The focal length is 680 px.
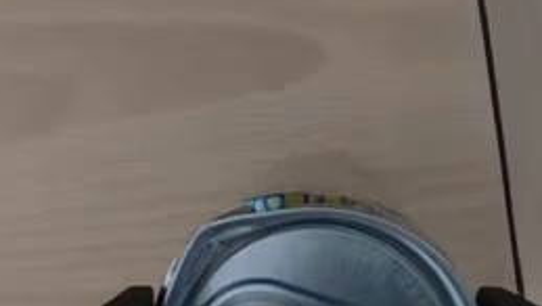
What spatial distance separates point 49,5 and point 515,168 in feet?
0.61

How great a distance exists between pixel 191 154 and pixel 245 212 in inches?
5.42

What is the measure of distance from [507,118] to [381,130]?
0.206ft

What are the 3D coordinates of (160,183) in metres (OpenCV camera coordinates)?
(-0.040, 0.011, 0.244)

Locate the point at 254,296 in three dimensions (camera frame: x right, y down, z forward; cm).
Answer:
(-0.3, 2.2, 10.3)

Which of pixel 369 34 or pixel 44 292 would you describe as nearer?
pixel 369 34

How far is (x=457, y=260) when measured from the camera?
0.23m

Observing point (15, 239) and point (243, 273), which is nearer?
point (243, 273)

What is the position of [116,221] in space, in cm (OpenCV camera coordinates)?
(-5.7, 2.5, 24.7)

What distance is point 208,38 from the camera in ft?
0.78

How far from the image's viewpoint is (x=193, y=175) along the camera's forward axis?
24.2 cm

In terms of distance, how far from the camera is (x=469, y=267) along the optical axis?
9.03 inches

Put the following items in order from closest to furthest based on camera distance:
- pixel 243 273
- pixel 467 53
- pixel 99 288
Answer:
1. pixel 243 273
2. pixel 467 53
3. pixel 99 288

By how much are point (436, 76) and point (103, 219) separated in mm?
128

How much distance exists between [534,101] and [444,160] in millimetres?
58

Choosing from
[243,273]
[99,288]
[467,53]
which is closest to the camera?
[243,273]

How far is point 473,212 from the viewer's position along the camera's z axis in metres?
0.23

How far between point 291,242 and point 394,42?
0.14 metres

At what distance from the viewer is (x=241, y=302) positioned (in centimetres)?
10.3

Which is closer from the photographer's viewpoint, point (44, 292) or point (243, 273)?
point (243, 273)

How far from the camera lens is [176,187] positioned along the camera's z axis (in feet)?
0.80

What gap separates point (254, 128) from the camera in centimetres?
23.7

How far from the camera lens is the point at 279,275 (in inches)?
4.08
